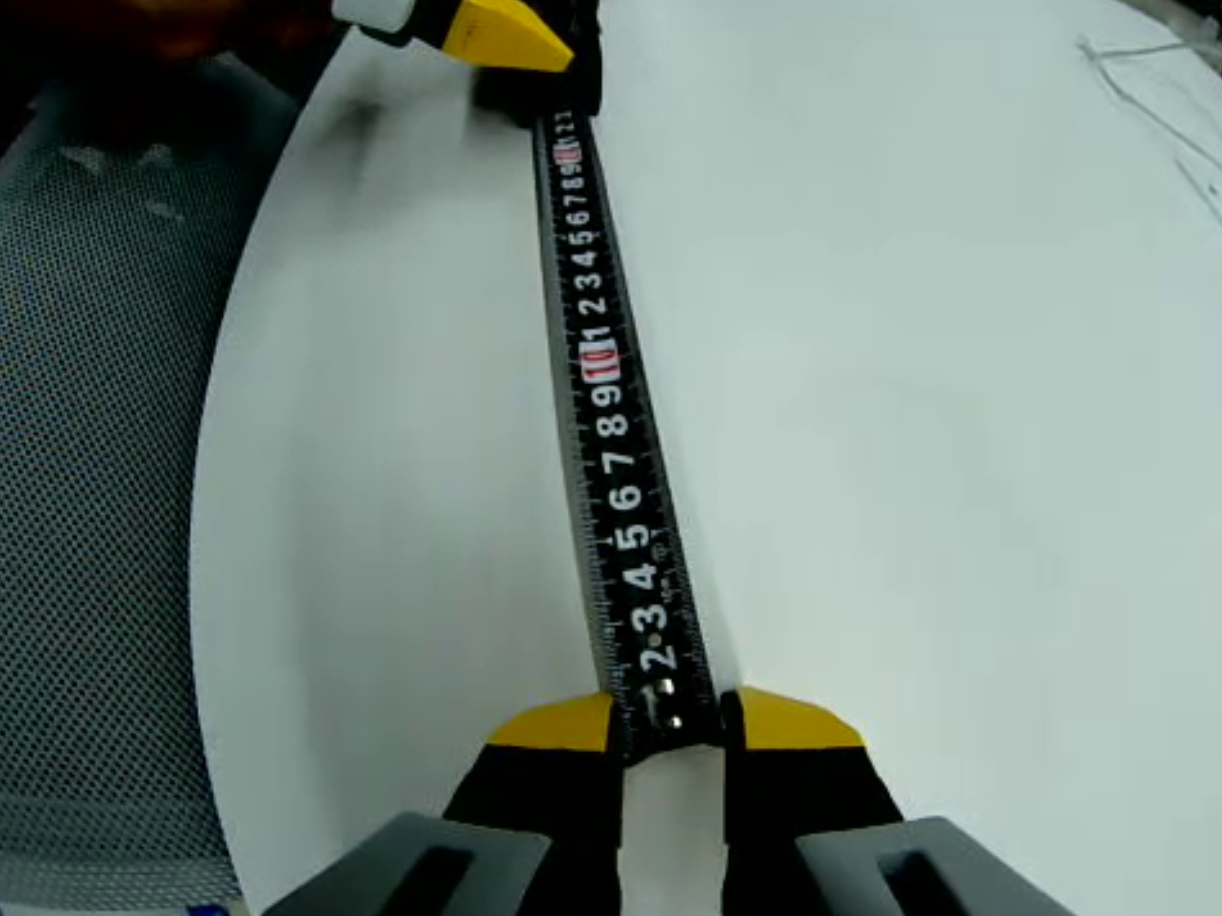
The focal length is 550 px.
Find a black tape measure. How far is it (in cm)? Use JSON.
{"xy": [639, 603], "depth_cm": 11.4}
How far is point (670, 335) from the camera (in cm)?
16.3
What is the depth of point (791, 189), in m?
0.19
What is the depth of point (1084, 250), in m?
0.18
